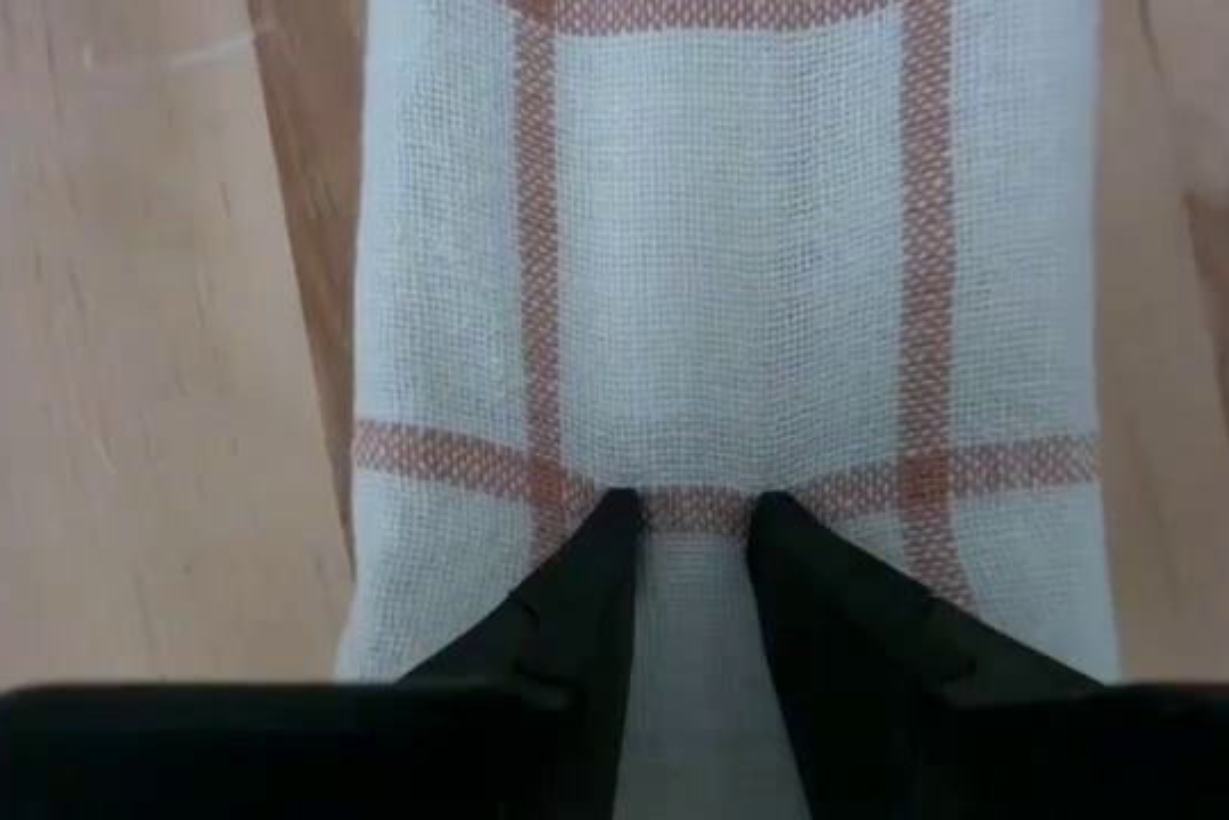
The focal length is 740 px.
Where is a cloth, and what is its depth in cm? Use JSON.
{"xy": [724, 235], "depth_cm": 10.5}
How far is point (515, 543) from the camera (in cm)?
10.6
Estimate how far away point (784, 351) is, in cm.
10.6
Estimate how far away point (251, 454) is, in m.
0.110
